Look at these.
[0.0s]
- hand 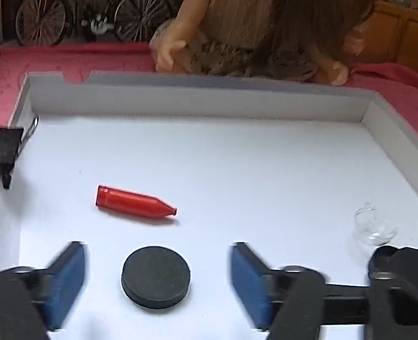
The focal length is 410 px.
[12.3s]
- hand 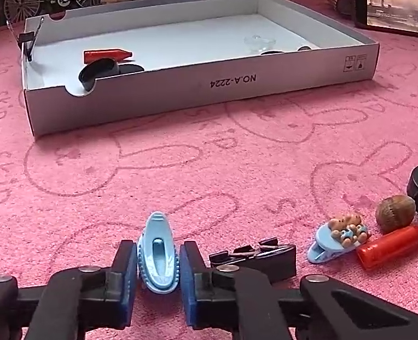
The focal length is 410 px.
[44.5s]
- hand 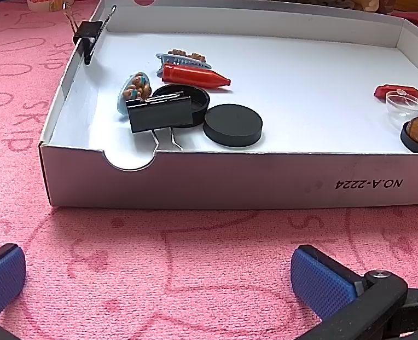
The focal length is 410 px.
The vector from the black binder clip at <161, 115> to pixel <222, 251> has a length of 3.2 in.
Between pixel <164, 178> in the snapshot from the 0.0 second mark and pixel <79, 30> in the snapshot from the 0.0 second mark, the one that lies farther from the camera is pixel <79, 30> in the snapshot from the 0.0 second mark.
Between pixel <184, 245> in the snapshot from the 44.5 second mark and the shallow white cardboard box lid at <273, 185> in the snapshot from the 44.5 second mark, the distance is 1.8 in.
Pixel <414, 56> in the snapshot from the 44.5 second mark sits 14.0 in from the camera.
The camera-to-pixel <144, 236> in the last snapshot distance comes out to 6.8 in.
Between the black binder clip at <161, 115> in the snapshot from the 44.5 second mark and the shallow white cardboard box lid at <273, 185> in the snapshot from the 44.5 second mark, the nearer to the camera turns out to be the shallow white cardboard box lid.
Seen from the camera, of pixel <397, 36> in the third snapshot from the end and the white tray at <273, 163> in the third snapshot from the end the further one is pixel <397, 36> in the third snapshot from the end.
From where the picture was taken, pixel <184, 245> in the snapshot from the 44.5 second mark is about 6.7 in away.
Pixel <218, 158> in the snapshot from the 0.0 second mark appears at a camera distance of 11.4 in.
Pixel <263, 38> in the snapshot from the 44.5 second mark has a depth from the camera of 14.1 in.
